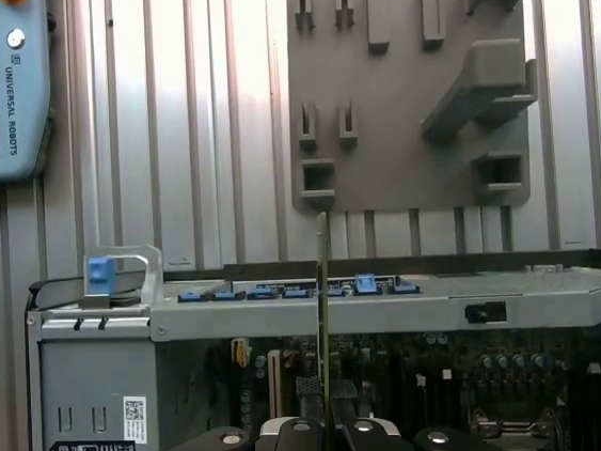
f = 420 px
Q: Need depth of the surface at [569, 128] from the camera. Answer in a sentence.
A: It's roughly 36.9cm from the lens.
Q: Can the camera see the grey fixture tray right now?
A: yes
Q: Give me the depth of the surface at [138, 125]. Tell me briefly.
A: Roughly 40.4cm.
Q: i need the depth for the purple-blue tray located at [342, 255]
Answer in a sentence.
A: I can't answer that: there isn't a purple-blue tray in the photo.
